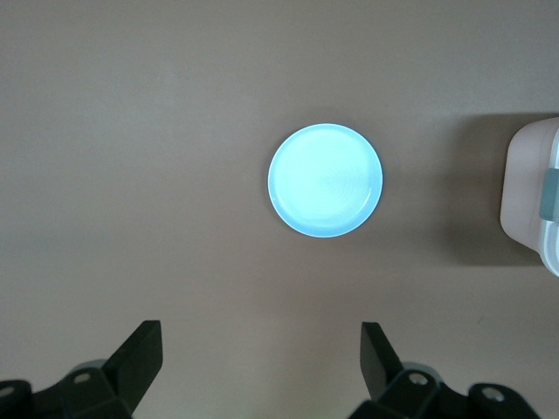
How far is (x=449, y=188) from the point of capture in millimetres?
567

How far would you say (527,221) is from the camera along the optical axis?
1.576 feet

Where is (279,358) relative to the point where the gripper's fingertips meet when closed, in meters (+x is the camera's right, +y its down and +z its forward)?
(0.006, 0.212, 0.474)

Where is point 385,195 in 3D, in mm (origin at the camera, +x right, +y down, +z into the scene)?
(175, -29, 573)

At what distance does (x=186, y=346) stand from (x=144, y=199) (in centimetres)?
28.8

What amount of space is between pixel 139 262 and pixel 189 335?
166 mm

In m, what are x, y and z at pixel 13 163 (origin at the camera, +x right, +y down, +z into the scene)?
(-0.463, -0.086, 0.578)

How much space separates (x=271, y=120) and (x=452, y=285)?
1.404 feet

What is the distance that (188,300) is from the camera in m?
0.620

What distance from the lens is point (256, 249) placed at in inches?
23.52

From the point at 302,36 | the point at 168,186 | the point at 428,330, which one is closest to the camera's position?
the point at 302,36

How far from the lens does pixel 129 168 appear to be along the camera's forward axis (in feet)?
1.886

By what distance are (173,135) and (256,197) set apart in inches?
6.78

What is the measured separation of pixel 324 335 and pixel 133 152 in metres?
0.470

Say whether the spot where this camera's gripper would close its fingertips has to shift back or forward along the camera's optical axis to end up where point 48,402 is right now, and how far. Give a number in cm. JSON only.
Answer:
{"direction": "back", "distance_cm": 6.2}

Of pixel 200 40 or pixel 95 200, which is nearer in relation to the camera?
pixel 200 40

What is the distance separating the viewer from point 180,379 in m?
0.652

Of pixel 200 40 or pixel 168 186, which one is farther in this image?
pixel 168 186

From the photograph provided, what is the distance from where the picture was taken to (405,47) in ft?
1.729

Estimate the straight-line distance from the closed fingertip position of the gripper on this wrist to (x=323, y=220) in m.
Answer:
0.424

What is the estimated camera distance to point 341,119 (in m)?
0.551

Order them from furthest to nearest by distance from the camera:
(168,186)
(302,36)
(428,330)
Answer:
(428,330) → (168,186) → (302,36)

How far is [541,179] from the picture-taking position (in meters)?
0.444

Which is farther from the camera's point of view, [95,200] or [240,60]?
[95,200]

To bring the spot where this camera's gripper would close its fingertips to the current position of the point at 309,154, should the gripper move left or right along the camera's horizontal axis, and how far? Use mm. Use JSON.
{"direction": "right", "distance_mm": 55}

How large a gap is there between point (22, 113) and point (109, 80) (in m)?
0.162

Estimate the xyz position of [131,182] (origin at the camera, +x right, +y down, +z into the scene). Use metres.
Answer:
(-0.259, -0.054, 0.580)
